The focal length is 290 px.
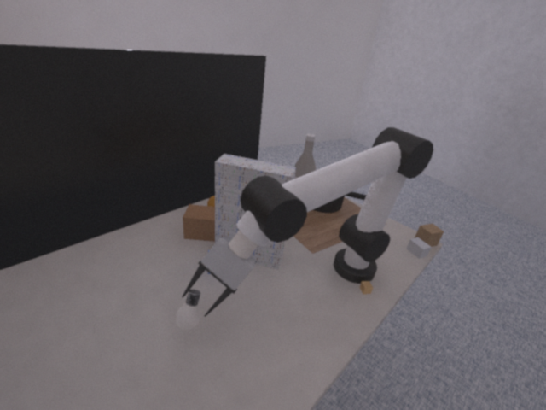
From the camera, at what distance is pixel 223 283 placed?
0.584m

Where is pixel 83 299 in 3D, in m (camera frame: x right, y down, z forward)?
(-0.451, 0.224, 0.692)

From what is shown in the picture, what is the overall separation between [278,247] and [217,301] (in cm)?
26.2

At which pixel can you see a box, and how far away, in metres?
(429,234), 0.988 metres

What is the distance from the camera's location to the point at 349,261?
83.9 centimetres

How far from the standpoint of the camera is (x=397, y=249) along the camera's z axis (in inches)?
38.96

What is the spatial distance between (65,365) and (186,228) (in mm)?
434

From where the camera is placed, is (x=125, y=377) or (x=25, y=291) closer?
(x=125, y=377)

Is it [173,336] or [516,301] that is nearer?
[173,336]

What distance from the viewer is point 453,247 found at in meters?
2.461

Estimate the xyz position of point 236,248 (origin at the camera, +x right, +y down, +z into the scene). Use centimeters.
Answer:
(-7.0, 8.4, 56.5)

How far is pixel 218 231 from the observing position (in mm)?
828

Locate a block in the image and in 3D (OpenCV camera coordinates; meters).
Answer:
(418,248), at (0.477, 0.141, 0.955)

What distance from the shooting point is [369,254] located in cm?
78.0

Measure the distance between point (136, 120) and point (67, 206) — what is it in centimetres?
38.6

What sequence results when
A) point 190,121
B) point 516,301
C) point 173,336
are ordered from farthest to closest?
point 516,301 > point 190,121 > point 173,336

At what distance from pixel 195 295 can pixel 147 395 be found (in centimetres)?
18.7

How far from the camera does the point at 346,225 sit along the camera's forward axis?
0.816 metres

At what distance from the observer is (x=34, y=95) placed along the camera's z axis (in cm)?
83.2
